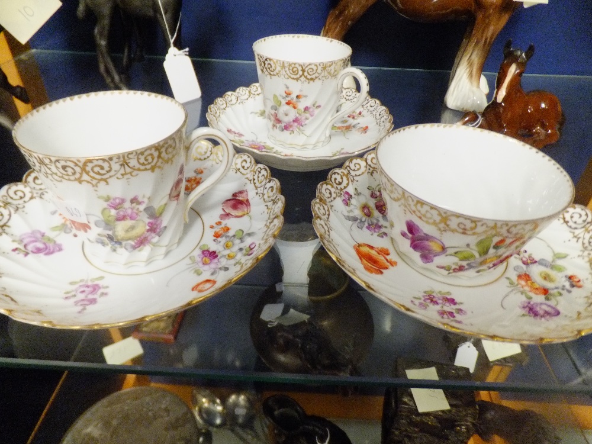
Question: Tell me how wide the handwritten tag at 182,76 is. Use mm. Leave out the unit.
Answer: 19

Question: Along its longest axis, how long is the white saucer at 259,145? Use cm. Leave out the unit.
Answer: 11.7

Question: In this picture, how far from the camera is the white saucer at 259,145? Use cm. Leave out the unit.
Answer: 35.4

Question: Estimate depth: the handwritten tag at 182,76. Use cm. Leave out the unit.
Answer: 39.4

